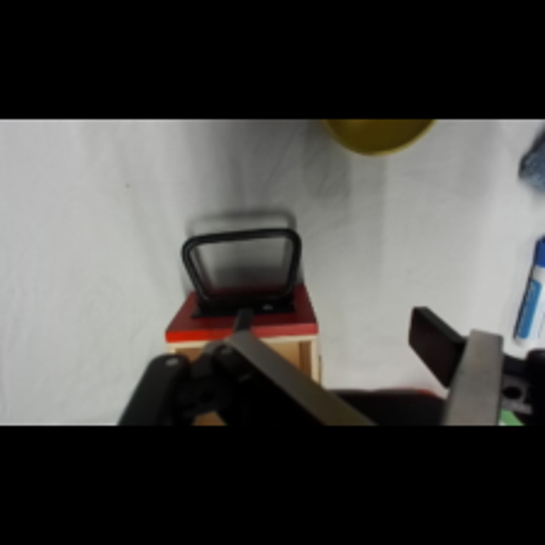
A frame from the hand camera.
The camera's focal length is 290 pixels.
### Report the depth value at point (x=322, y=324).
About 329 mm.

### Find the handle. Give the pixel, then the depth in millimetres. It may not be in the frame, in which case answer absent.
(x=242, y=259), 295 mm

